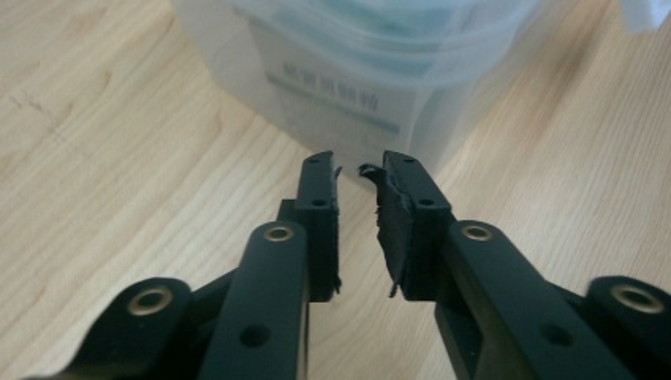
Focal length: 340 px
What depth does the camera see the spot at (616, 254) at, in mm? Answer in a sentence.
Looking through the camera, the spot at (616, 254) is about 165 millimetres away.

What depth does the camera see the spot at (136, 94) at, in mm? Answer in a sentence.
Looking through the camera, the spot at (136, 94) is about 232 millimetres away.

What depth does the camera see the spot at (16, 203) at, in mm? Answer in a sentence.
Looking through the camera, the spot at (16, 203) is about 201 millimetres away.

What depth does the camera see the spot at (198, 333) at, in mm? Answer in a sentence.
Looking through the camera, the spot at (198, 333) is about 62 millimetres away.

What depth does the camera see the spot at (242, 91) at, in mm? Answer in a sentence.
Looking through the camera, the spot at (242, 91) is about 205 millimetres away.

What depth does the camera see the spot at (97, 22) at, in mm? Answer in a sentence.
Looking through the camera, the spot at (97, 22) is about 268 millimetres away.

